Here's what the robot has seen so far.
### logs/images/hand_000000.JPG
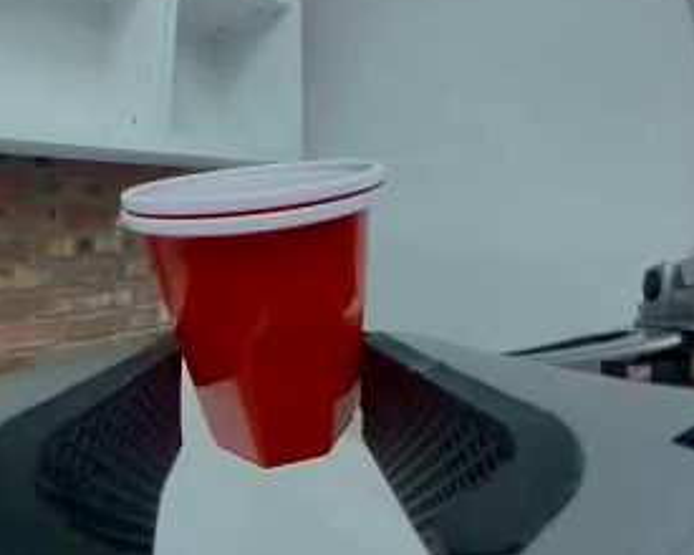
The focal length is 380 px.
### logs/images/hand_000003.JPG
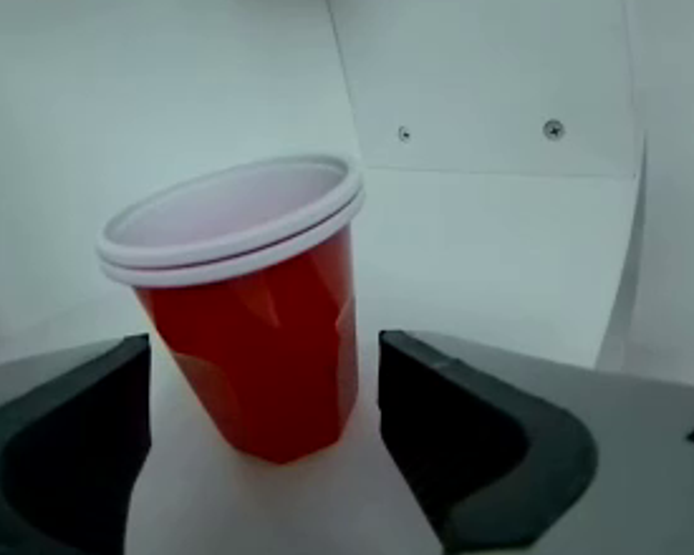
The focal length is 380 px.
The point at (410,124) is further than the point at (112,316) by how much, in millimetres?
121 mm
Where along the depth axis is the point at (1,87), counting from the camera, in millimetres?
141 mm
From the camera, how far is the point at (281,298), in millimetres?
88 mm
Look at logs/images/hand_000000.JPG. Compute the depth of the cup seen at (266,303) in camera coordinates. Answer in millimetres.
89 mm
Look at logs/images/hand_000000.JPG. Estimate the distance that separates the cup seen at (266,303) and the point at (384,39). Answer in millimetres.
991 mm
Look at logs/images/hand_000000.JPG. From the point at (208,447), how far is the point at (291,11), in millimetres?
833 mm
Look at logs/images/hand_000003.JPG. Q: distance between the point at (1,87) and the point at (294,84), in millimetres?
227 mm
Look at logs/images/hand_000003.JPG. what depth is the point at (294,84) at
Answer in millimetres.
295 mm
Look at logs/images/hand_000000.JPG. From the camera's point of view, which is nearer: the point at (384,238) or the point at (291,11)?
The point at (291,11)
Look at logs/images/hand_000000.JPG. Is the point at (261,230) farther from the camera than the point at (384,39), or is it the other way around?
The point at (384,39)
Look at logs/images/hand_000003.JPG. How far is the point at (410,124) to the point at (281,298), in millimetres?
287 mm
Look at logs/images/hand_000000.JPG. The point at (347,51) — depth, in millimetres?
925 mm
